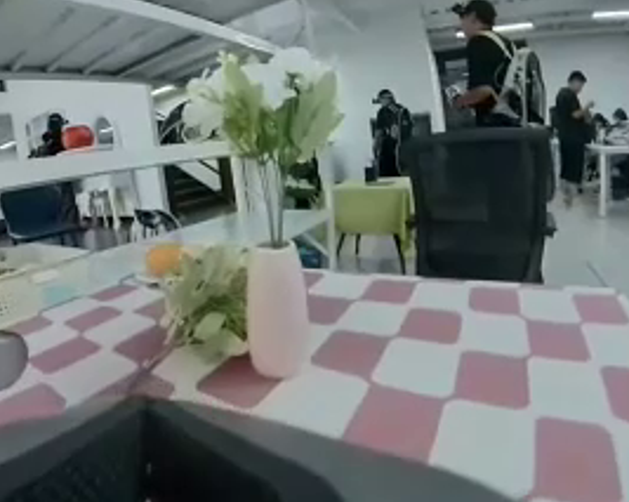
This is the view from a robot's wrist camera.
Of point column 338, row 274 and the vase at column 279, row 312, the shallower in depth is the vase at column 279, row 312.
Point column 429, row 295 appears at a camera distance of 51.9 cm.
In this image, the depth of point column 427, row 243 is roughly 149.0 cm.
